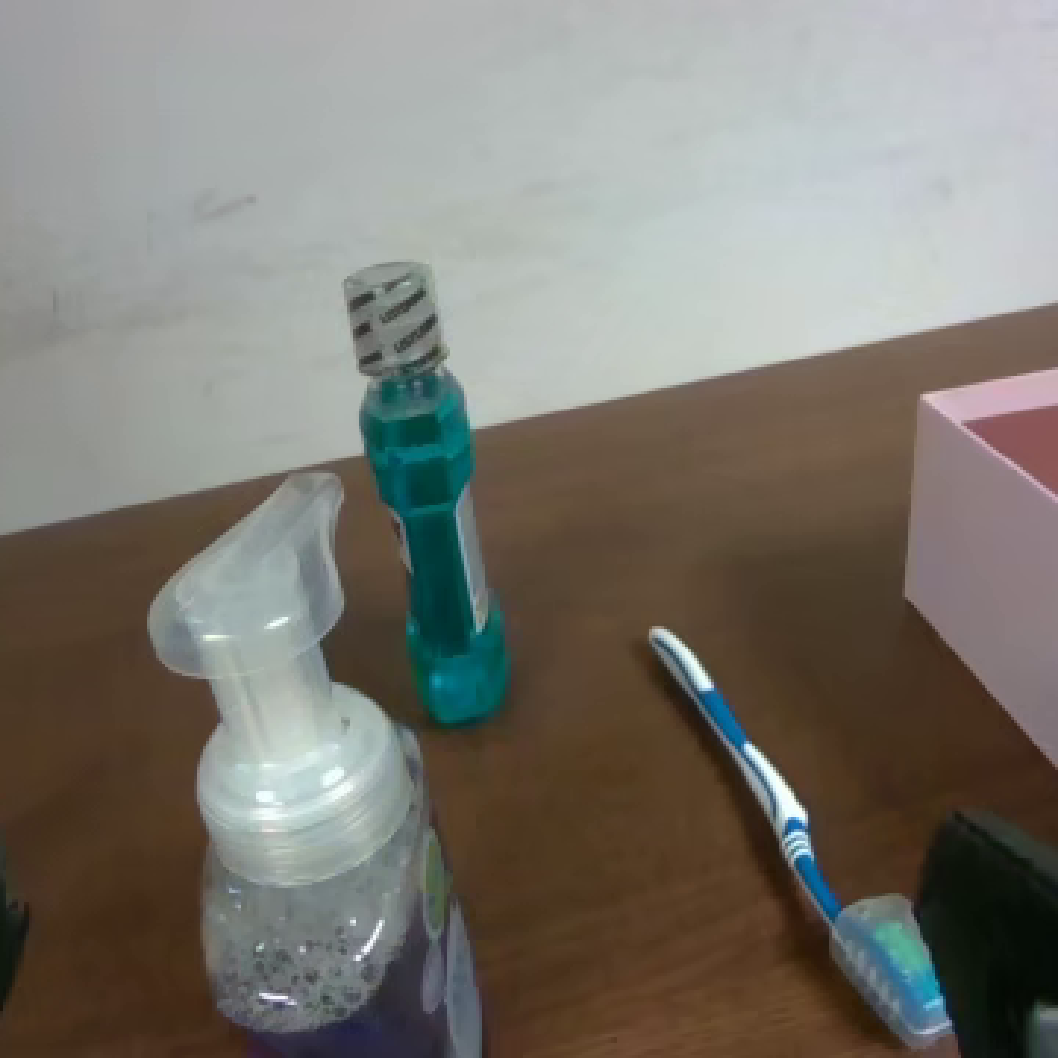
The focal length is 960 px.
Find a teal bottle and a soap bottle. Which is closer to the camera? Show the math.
Teal bottle: pixel (412, 412), depth ~ 32.5 cm
Soap bottle: pixel (336, 938), depth ~ 17.5 cm
Comparison: 17.5 < 32.5
Answer: soap bottle
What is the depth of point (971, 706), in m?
0.344
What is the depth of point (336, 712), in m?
0.179
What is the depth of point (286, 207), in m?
0.557
